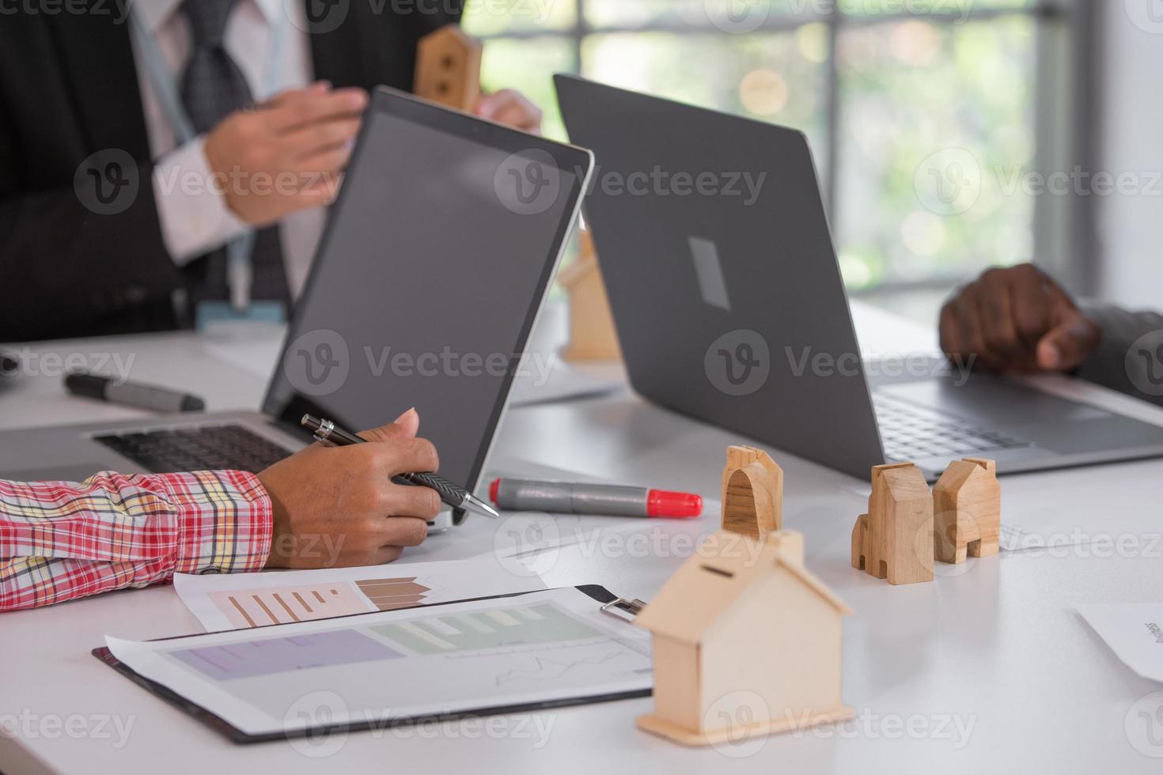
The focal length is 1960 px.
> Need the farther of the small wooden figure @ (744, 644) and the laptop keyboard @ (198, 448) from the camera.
The laptop keyboard is more distant.
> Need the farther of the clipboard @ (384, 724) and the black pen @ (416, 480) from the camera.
The black pen is more distant.
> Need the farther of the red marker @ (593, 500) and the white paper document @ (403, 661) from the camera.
The red marker is more distant.
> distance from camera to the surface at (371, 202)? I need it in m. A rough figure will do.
Approximately 1.54 m.
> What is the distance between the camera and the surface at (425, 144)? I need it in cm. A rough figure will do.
I'd estimate 148 cm.
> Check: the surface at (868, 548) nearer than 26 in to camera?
Nope
